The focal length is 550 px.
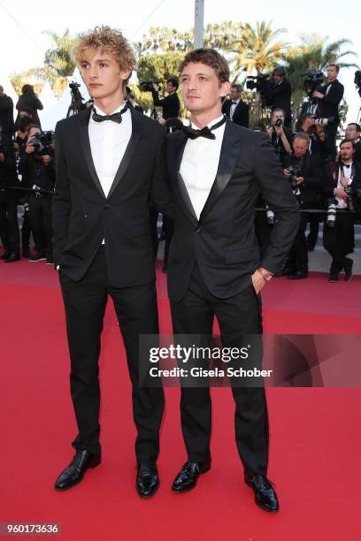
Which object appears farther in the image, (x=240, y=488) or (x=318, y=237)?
(x=318, y=237)

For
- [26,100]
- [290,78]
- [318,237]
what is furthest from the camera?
[290,78]

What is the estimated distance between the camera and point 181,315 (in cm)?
240

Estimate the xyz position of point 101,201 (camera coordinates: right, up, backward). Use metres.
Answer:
(-0.33, 0.29, -2.34)

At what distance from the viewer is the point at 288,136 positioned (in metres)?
7.72

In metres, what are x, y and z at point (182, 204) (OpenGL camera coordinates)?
(0.01, 0.28, -2.32)

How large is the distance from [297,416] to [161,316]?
2.36 metres

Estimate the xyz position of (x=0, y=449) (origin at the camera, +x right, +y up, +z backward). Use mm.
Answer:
(-909, -904, -2797)

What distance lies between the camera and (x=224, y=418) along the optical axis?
10.5ft

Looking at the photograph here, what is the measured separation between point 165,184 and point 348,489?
1.59 metres

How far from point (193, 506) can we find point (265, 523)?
31 centimetres

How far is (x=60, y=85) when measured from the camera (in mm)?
27719

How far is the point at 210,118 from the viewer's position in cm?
230

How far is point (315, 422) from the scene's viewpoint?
313 centimetres

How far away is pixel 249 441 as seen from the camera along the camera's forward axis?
2.43 meters

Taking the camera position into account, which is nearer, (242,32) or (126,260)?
(126,260)

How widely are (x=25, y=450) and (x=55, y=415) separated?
394 millimetres

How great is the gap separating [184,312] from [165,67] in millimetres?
33626

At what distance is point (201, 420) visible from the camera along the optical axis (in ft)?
8.25

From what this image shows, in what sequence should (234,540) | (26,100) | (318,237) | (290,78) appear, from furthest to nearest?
(290,78) > (26,100) > (318,237) > (234,540)

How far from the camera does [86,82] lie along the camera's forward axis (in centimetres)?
235

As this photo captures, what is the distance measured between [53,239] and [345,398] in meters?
2.08

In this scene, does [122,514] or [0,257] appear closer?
[122,514]
